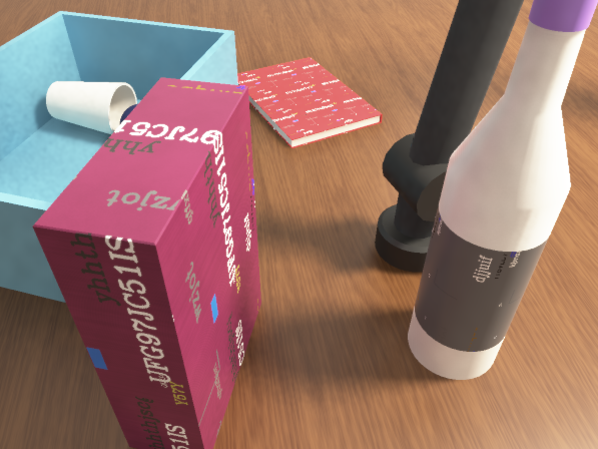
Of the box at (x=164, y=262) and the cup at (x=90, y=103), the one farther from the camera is the cup.
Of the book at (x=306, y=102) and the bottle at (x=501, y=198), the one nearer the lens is the bottle.
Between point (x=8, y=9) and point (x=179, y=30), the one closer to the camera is point (x=179, y=30).
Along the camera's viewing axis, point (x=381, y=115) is 744 mm out.
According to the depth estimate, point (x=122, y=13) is 1059 mm from the camera.
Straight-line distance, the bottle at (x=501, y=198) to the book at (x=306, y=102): 485 mm.
